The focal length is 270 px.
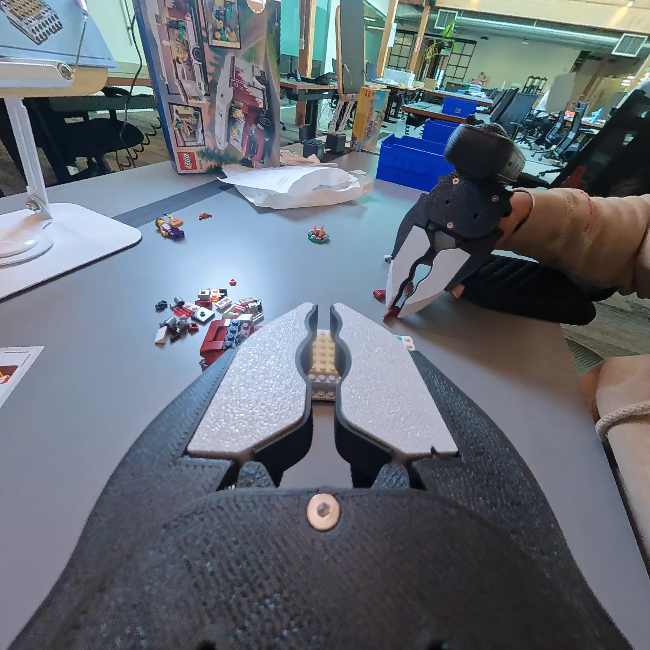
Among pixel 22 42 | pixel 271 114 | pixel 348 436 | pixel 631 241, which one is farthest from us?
pixel 271 114

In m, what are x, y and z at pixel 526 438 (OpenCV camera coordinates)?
(0.164, 0.092, 0.221)

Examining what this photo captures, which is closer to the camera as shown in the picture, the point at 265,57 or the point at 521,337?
the point at 521,337

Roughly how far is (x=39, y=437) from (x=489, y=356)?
37.3 centimetres

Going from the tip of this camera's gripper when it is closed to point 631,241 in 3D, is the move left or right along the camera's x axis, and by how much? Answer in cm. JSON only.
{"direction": "right", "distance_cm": 34.7}

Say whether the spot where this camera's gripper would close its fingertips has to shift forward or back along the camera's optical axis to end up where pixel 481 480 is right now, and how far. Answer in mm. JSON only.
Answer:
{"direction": "back", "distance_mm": 85}

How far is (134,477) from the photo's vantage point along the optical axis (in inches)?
2.30

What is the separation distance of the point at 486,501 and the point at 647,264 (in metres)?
0.433

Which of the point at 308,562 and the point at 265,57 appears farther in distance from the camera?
the point at 265,57

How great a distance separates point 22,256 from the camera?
0.937ft

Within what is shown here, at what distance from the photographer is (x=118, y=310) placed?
10.31 inches

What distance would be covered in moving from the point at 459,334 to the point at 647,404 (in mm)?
143

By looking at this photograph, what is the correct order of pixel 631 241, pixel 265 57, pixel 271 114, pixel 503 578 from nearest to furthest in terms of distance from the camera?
pixel 503 578
pixel 631 241
pixel 265 57
pixel 271 114

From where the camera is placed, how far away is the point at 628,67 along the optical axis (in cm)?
487.8

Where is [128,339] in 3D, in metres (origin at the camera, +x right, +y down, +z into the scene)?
(-0.172, 0.013, 0.239)

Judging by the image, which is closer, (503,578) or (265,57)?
(503,578)

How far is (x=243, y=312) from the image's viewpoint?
0.913ft

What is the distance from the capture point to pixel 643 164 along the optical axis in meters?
1.047

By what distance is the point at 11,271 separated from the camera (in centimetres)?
27.5

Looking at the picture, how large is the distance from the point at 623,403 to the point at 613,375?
1.93 inches

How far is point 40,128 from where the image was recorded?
1.098 metres

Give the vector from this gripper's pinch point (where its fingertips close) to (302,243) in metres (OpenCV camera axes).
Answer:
(-0.033, -0.111, 0.260)

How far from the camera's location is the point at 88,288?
278 millimetres

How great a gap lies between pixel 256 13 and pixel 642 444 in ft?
2.414

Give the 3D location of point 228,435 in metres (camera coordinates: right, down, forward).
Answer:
(-0.024, 0.027, 0.067)

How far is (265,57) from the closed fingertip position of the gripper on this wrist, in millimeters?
605

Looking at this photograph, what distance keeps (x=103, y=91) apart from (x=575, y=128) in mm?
5768
